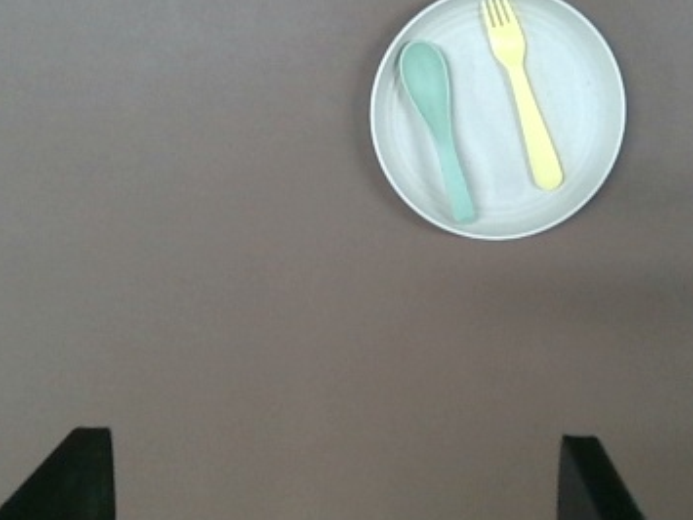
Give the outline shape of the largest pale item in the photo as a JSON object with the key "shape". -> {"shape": "round"}
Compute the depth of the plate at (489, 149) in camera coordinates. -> About 60.8 cm
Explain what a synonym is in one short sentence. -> A synonym is a word that means the same or nearly the same as another word.
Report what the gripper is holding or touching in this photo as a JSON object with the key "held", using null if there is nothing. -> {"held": null}
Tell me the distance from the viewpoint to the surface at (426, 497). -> About 68.1 cm
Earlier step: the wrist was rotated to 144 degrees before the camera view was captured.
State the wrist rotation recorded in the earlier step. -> 144 degrees
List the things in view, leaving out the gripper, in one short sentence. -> A pale plate, a green spoon and a yellow fork are in view on a plain brownish-grey surface.
